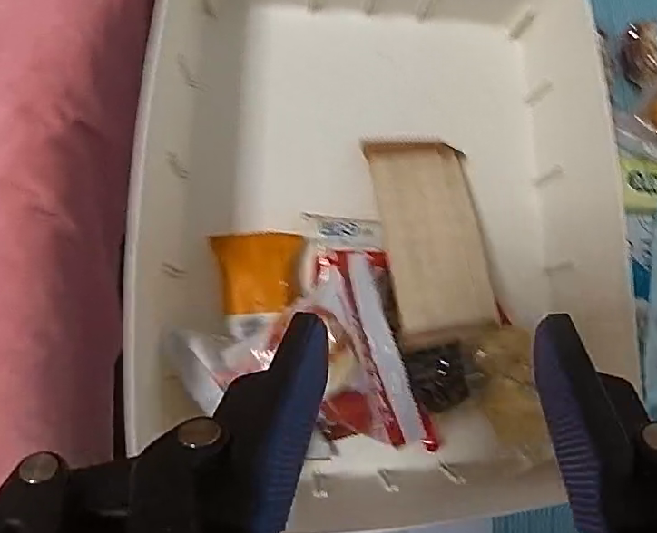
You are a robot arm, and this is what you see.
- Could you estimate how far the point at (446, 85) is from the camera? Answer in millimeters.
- 355 millimeters
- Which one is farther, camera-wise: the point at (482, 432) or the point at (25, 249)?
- The point at (25, 249)
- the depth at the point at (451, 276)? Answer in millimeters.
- 311 millimeters
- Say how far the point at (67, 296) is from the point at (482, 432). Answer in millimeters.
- 370 millimeters
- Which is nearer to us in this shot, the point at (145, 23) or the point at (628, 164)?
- The point at (628, 164)
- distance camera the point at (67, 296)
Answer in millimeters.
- 475 millimeters
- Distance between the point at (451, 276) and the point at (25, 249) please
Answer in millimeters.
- 365 millimeters
